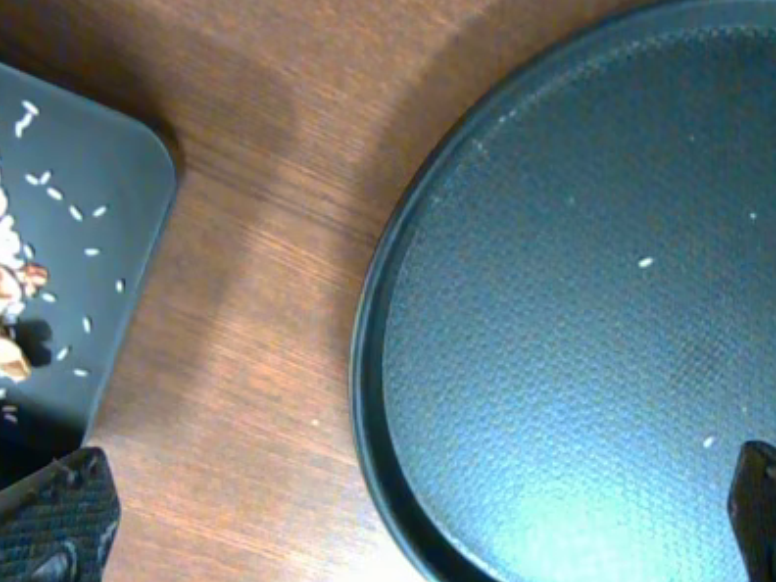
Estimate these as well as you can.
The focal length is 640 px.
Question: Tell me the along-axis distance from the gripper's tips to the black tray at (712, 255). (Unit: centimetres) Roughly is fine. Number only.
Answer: 22

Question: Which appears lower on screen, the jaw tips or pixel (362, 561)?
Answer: pixel (362, 561)

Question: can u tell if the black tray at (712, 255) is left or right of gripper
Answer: right

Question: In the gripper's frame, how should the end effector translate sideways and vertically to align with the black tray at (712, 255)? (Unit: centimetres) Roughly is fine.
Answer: right 14, down 7

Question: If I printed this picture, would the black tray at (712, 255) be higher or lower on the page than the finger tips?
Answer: higher

